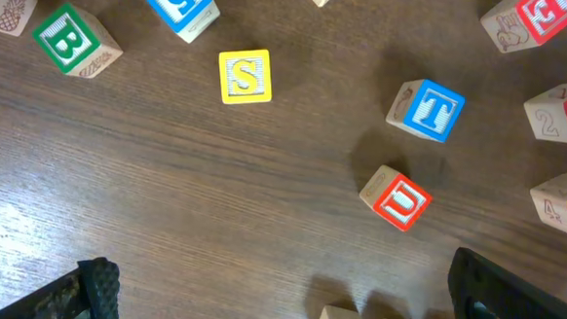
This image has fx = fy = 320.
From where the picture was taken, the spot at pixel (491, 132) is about 23.4 cm away.
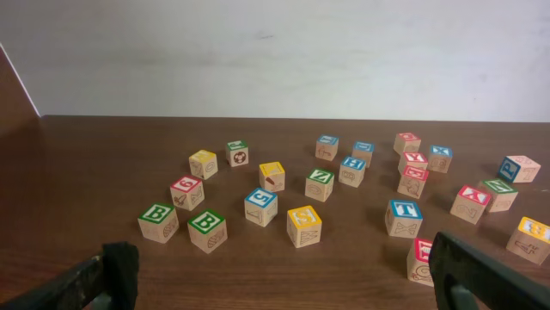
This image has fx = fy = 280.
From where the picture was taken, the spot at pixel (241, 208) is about 36.7 cm away.
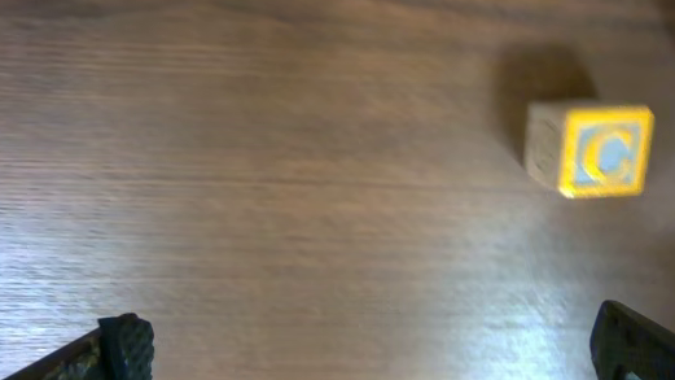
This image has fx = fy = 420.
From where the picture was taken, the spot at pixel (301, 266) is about 18.9 cm away.
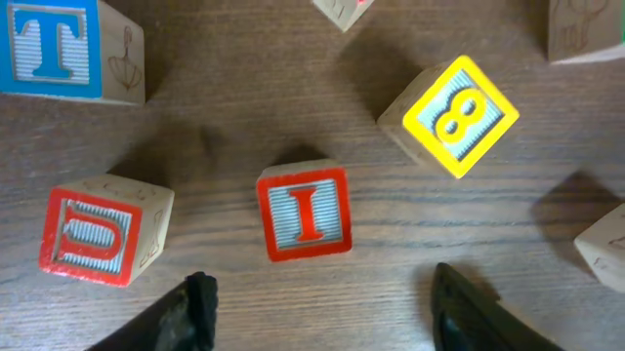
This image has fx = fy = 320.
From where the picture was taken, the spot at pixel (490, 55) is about 13.4 cm away.
